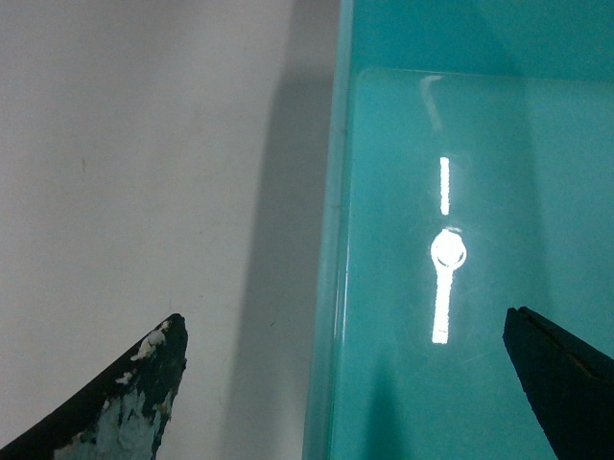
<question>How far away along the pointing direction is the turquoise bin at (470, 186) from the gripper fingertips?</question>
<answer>10.2 centimeters.</answer>
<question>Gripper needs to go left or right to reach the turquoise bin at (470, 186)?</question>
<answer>Right.</answer>
